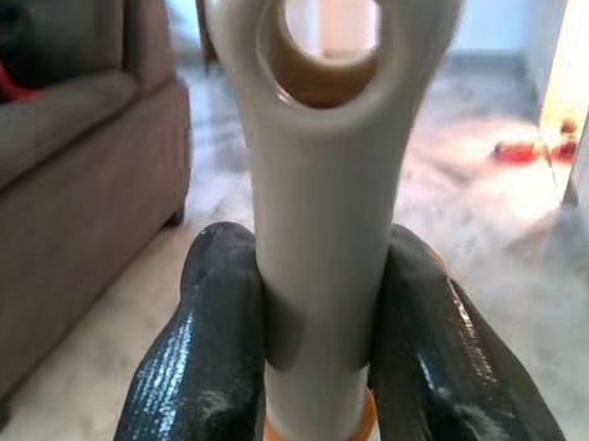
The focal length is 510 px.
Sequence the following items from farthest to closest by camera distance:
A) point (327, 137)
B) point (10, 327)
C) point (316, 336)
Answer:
point (10, 327), point (316, 336), point (327, 137)

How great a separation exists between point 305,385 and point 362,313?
0.81 inches

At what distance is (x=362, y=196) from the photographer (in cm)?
6.9

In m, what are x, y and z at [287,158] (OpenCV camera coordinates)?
(-0.001, -0.008, 0.066)

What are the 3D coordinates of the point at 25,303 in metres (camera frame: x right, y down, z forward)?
(-0.488, 0.151, 0.897)

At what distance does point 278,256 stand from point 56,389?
3.583ft

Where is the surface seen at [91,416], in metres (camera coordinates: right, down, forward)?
(-0.386, 0.373, 0.941)

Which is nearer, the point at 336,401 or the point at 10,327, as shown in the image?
the point at 336,401

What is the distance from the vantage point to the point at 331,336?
0.272 ft

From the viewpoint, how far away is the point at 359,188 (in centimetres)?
6.8

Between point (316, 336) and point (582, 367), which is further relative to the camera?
point (582, 367)

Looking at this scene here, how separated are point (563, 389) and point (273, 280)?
3.458 ft

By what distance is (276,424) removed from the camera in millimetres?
100

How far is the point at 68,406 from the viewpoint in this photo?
96.2 centimetres

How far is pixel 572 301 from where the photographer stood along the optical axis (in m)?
1.170

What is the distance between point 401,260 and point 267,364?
0.097ft

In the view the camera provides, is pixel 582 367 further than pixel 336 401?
Yes

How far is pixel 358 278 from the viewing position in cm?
7.6

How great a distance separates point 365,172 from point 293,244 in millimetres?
15

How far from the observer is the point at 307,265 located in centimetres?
7.4

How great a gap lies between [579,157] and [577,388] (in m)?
0.750

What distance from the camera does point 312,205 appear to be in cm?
6.8

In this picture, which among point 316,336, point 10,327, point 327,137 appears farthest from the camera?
point 10,327
